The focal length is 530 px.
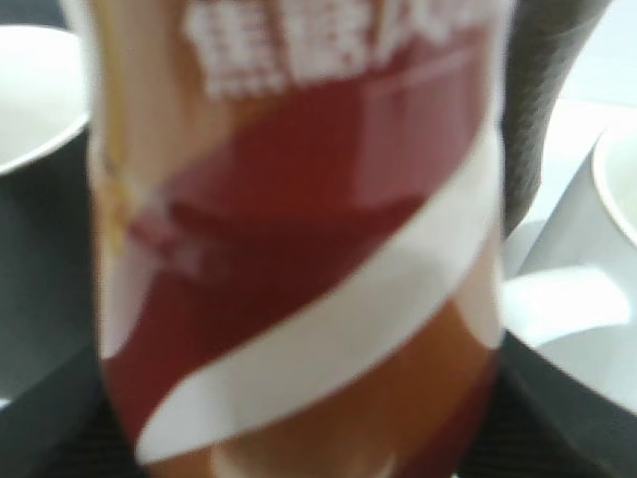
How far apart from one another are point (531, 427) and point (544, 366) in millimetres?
17

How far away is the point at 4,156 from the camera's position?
0.511 ft

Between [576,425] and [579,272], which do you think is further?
[579,272]

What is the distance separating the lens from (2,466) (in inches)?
2.42

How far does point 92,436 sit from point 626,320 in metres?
0.12

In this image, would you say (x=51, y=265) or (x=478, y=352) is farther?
(x=51, y=265)

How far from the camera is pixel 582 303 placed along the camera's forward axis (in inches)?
5.34

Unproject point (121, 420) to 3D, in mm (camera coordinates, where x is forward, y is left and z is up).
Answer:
(86, 31, -29)

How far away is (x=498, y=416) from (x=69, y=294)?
0.10 meters

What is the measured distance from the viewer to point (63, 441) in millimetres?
68

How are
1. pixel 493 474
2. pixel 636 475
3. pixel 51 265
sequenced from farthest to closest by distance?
pixel 51 265 → pixel 493 474 → pixel 636 475

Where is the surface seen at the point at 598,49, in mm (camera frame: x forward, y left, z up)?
(278, -145, 98)

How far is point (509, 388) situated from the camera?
0.08 metres

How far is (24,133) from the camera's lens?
0.504 ft

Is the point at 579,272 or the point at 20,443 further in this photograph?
the point at 579,272

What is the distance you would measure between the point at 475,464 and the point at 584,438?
32mm

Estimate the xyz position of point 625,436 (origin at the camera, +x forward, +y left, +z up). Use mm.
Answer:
(68, -38, -24)

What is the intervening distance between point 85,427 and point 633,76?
1.008 feet

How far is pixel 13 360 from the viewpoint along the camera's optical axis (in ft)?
0.47

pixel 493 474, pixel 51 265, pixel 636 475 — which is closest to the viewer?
pixel 636 475

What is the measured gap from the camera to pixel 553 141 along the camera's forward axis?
277 millimetres

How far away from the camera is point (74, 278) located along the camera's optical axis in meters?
0.13
